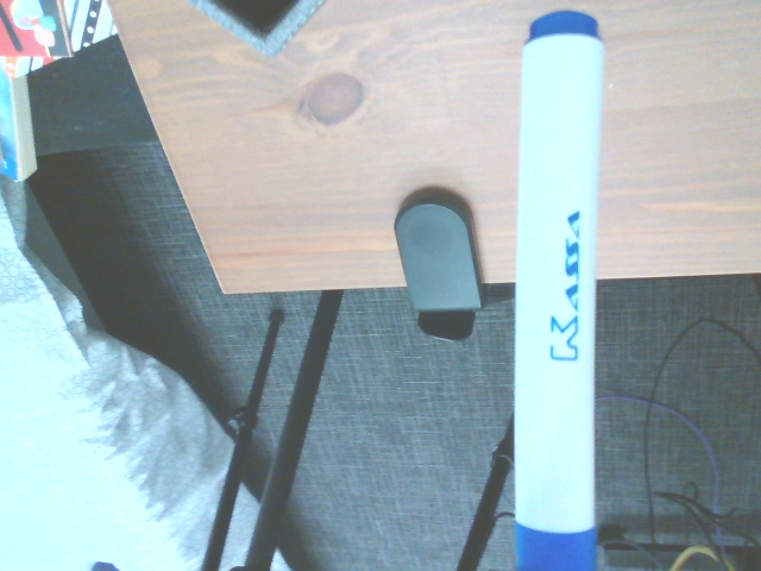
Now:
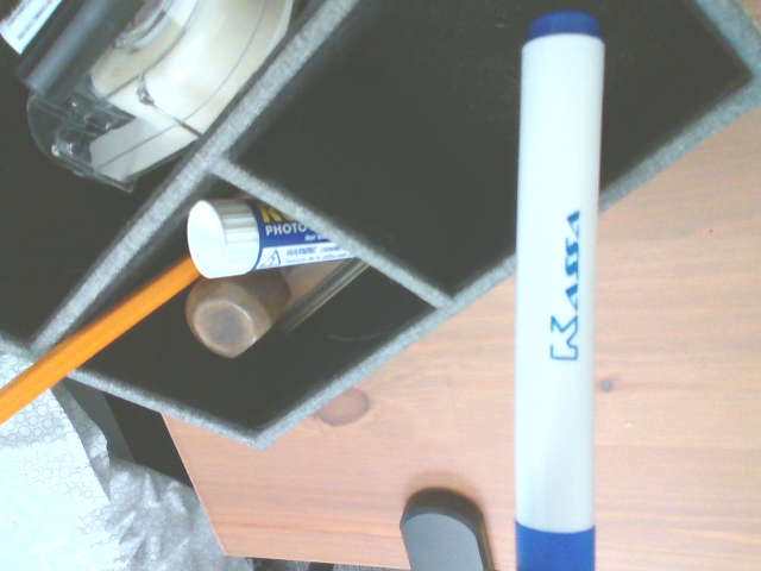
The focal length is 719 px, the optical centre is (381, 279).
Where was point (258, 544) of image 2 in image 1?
[256, 276]
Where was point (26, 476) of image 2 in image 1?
[3, 337]
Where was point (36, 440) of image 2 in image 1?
[10, 300]
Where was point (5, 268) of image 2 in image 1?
out of view
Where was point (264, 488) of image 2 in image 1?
[260, 209]
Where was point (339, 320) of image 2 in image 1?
out of view
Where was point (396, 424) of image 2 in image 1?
[389, 115]
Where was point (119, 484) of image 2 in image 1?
[96, 351]
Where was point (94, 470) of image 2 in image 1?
[71, 332]
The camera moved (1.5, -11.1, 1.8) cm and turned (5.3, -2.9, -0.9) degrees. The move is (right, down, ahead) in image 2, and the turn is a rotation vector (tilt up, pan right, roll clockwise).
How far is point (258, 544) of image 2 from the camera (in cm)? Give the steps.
Match in image 1: (256, 276)
Lens distortion: small
Corrected for the turn = (256, 276) rotated by (-5.3, 2.9, 0.9) degrees = (292, 341)
Shift in y = 341 - 544 = -203 px
Pixels from centre = 341 - 279 = 62 px
Depth = (focal length · move down - pixels from centre · move ahead) / shift = (719 · (-11.1) - 62 · 1.8) / (-203) = (-7980.9 - 111.6) / (-203) = -8092.5 / (-203) = 39.9 cm
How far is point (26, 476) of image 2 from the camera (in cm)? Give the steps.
Match in image 1: (3, 337)
Lens distortion: small
Corrected for the turn = (3, 337) rotated by (-5.3, 2.9, 0.9) degrees = (43, 397)
Shift in y = 397 - 476 = -79 px
Pixels from centre = 397 - 279 = 118 px
Depth = (focal length · move down - pixels from centre · move ahead) / shift = (719 · (-11.1) - 118 · 1.8) / (-79) = (-7980.9 - 212.4) / (-79) = -8193.3 / (-79) = 103.7 cm
